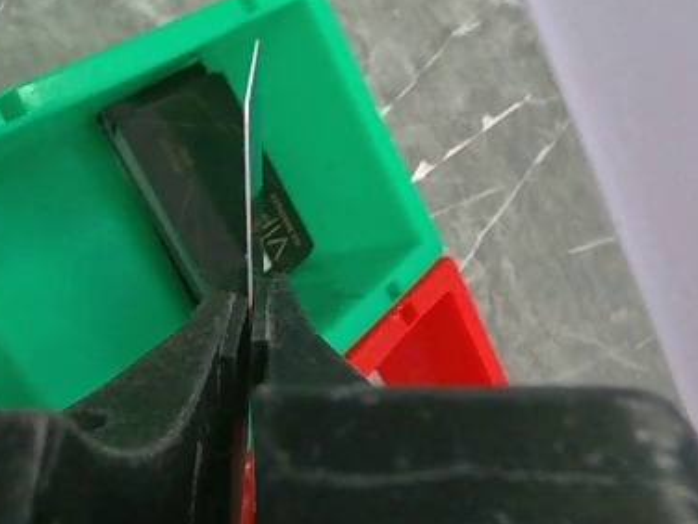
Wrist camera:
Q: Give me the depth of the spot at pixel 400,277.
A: ~0.267 m
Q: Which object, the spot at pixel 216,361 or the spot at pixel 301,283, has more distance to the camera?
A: the spot at pixel 301,283
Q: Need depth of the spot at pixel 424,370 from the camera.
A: ~0.320 m
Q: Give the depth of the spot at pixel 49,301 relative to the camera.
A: ~0.255 m
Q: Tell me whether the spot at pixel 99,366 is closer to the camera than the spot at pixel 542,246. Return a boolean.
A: true
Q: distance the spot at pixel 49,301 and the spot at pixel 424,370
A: ~0.156 m
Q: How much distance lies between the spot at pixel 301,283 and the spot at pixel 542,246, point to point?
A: ~0.228 m
